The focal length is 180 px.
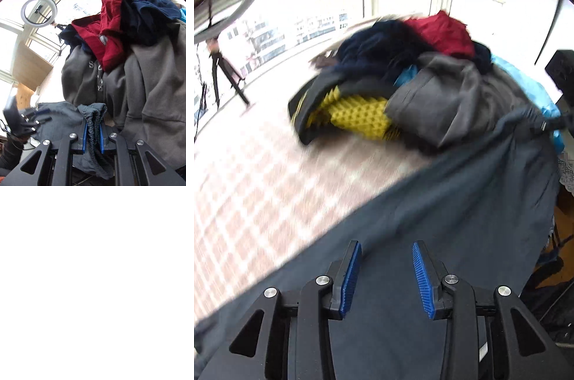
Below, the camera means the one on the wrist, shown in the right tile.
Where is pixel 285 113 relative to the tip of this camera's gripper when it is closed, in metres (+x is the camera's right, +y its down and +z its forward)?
(-0.227, -0.217, 0.210)

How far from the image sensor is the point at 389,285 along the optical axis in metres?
0.19

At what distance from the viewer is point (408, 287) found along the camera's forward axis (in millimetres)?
189

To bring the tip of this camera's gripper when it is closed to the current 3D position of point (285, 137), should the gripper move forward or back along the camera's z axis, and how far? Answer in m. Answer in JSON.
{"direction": "forward", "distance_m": 0.173}

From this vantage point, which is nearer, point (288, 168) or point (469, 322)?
point (469, 322)

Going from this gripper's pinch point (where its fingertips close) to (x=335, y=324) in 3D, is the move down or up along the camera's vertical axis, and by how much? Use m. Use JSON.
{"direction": "down", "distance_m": 0.123}

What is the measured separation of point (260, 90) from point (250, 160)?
1.082 feet

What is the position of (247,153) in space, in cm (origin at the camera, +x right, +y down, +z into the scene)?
(-28.7, -8.1, 29.2)

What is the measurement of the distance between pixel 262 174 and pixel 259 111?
0.23 metres

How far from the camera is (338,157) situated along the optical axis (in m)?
0.28

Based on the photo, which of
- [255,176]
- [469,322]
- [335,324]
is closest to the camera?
[469,322]

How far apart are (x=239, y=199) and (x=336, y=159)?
0.20 metres

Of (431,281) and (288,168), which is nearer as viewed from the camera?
(431,281)

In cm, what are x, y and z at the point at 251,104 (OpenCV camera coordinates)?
(-39.6, -26.1, 38.3)

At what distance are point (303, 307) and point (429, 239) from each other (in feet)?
0.56

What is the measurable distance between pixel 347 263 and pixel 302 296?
0.03 m

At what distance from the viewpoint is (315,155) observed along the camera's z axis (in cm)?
28.0

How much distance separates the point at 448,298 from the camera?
64 mm

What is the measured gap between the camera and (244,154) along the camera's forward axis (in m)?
0.29

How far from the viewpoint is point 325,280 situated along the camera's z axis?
0.238 feet

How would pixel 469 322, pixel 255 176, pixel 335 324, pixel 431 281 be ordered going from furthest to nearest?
pixel 255 176 → pixel 335 324 → pixel 431 281 → pixel 469 322

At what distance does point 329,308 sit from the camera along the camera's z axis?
0.06m

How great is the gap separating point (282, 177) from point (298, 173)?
1.18 inches

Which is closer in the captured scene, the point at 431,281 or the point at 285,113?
the point at 431,281

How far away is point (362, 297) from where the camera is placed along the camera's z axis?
0.18 metres

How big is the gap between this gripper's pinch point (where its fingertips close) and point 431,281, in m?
0.06

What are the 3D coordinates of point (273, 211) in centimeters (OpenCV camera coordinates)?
(-17.0, 3.2, 23.7)
